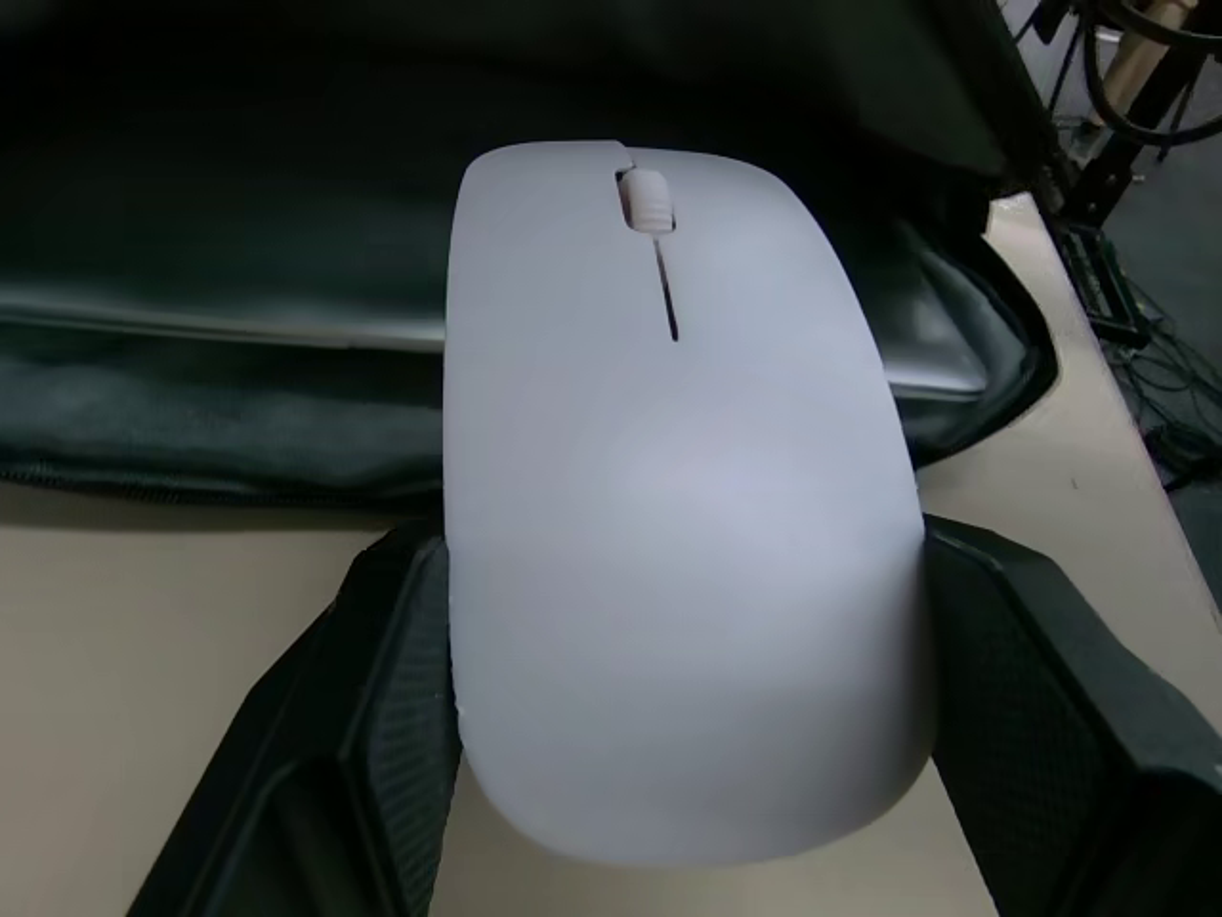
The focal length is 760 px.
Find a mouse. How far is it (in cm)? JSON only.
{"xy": [694, 660], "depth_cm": 7.9}
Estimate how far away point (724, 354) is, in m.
0.094
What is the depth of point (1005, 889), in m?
0.071
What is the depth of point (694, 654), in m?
0.079
